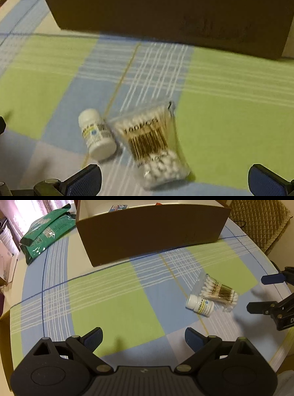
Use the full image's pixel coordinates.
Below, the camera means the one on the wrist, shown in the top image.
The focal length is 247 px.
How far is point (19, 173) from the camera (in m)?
0.230
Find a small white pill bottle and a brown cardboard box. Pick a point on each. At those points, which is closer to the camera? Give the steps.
Small white pill bottle: at (95, 138), depth: about 21.7 cm
Brown cardboard box: at (173, 4), depth: about 26.2 cm
Comparison: 21.7 < 26.2
Closer to the camera: small white pill bottle
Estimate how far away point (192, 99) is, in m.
0.264
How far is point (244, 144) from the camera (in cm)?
22.8
